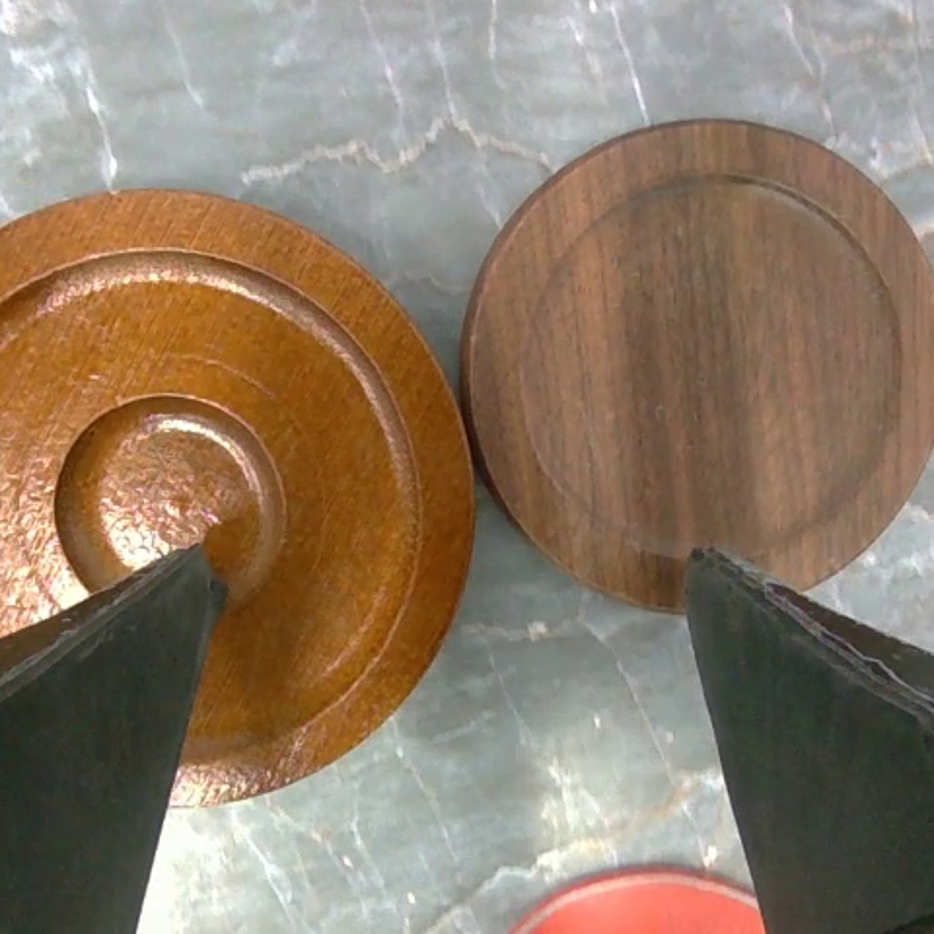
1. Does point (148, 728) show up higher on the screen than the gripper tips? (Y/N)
N
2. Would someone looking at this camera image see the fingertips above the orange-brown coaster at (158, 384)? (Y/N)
N
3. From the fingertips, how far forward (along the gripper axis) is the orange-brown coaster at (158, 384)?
2.0 centimetres
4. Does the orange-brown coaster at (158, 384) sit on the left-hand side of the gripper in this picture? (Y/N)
Y
